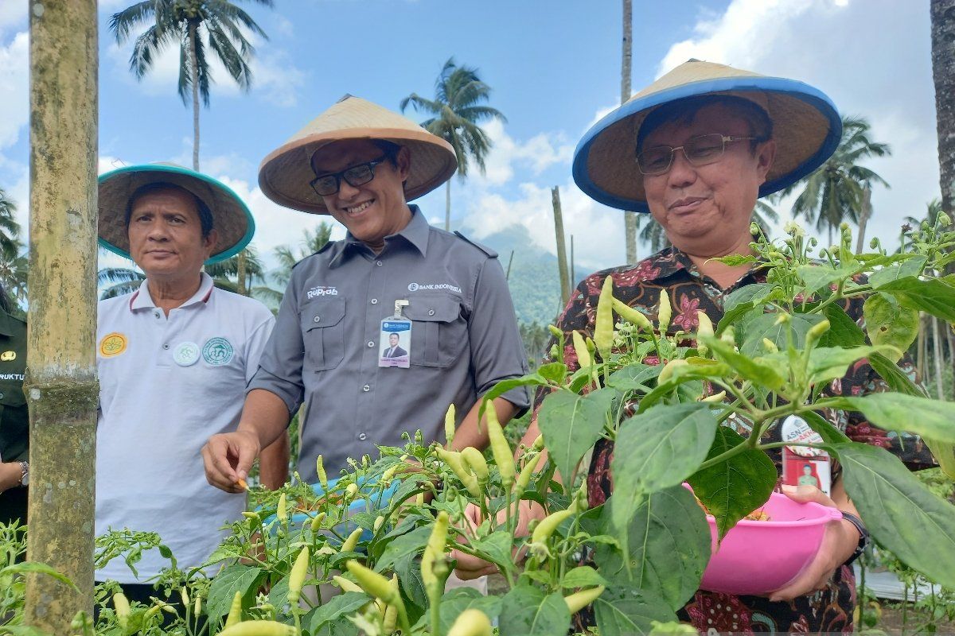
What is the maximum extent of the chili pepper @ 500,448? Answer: 2.5 in
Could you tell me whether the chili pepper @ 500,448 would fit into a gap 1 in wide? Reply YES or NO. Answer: YES
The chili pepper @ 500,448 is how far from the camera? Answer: 25.9 in
